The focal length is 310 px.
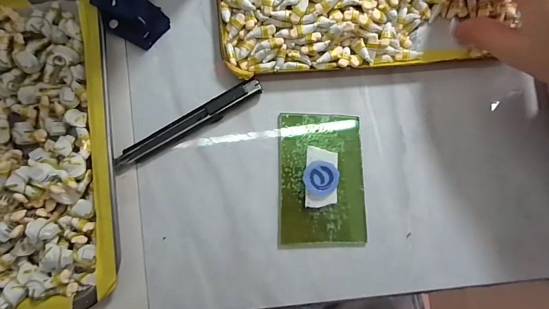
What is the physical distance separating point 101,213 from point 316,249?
0.17 m

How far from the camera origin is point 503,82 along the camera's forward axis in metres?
0.25

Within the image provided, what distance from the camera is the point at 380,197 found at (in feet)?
0.81

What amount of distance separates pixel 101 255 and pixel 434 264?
0.26 metres

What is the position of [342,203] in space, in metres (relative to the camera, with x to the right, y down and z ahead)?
(0.054, 0.039, 0.246)

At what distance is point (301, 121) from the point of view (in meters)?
0.25

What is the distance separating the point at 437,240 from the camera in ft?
0.80

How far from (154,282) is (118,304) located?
0.03 metres

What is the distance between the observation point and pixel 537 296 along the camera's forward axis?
2.745 ft

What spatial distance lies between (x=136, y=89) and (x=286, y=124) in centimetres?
13.1

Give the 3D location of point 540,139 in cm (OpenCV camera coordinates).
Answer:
(21.1, -1.2, 24.4)

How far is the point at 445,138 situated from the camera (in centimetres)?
24.9

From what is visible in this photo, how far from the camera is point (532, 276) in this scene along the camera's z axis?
0.23 m

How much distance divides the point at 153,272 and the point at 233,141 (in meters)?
0.12

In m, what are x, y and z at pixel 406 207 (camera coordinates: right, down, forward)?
(0.105, 0.042, 0.246)

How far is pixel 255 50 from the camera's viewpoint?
245 mm

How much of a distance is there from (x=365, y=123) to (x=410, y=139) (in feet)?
0.13

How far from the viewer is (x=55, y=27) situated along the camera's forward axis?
25.0 centimetres
